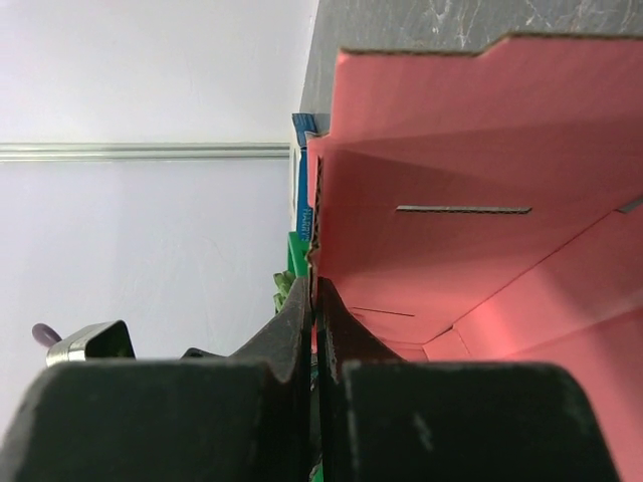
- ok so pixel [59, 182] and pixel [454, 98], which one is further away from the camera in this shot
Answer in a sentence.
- I'd go with pixel [59, 182].
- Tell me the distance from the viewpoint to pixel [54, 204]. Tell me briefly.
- Roughly 0.830 meters.
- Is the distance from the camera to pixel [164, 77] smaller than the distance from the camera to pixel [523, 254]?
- No.
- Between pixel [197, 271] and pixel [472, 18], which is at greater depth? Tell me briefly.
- Looks like pixel [197, 271].
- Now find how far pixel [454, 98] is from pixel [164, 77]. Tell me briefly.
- 0.734 meters or so.
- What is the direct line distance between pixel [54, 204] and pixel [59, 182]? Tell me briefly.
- Close to 0.051 meters.
